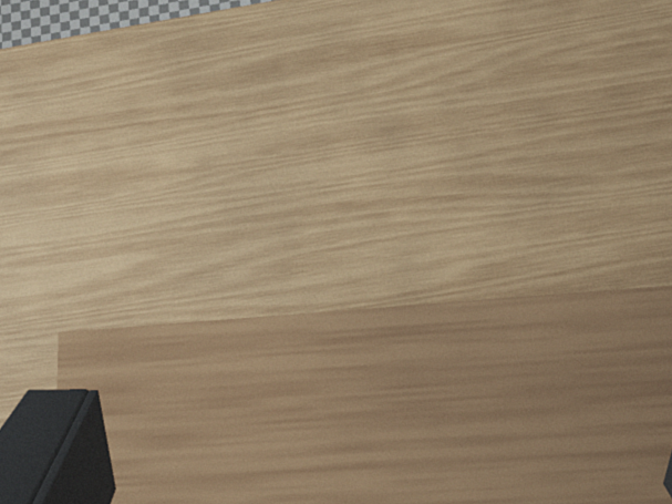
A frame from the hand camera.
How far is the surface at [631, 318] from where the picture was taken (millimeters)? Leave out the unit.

245

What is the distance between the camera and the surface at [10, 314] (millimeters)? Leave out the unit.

269

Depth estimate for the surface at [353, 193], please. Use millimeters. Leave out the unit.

265

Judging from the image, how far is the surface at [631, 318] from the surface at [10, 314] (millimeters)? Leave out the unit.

234

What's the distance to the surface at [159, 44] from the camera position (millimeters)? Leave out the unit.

286

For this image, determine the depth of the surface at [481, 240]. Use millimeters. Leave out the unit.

257

